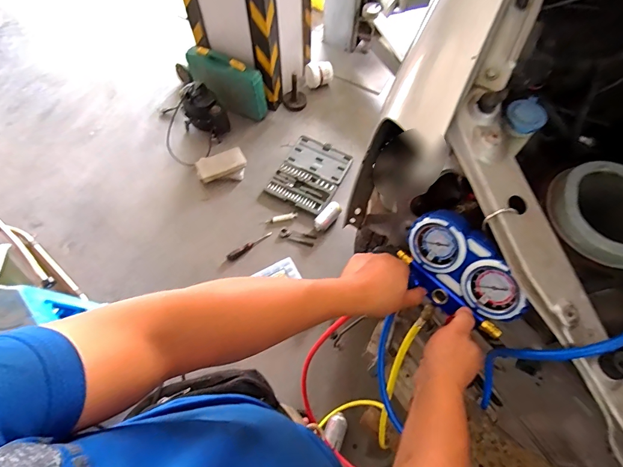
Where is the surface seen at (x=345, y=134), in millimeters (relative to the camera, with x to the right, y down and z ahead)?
(182, -528, 1904)

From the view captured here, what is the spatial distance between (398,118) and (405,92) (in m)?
0.040

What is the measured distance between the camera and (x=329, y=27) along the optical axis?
7.253ft

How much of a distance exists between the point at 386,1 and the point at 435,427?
7.716ft

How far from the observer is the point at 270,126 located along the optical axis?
76.94 inches

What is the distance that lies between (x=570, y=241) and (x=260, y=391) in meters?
0.507

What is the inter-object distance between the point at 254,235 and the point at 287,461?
1.332m

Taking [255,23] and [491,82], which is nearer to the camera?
[491,82]

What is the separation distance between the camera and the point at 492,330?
0.483 meters

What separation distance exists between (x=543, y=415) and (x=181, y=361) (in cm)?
62.2

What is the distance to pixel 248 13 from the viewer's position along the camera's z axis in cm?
156.1

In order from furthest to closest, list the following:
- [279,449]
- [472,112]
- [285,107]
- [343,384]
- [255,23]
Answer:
1. [285,107]
2. [255,23]
3. [343,384]
4. [472,112]
5. [279,449]

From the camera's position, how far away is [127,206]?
1.755m

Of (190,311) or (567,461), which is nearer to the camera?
(190,311)

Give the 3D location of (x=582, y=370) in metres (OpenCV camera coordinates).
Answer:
(0.300, 0.152, 0.393)

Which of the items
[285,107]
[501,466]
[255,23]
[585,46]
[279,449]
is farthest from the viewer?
[285,107]

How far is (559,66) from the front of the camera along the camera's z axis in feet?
2.349

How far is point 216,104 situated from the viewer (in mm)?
1754

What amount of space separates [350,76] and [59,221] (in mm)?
1797

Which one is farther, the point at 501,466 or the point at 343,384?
the point at 343,384

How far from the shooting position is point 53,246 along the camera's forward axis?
5.323ft

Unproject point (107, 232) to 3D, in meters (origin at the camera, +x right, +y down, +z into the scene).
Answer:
(-0.910, -0.005, 1.668)

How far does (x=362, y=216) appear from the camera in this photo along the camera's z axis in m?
0.657
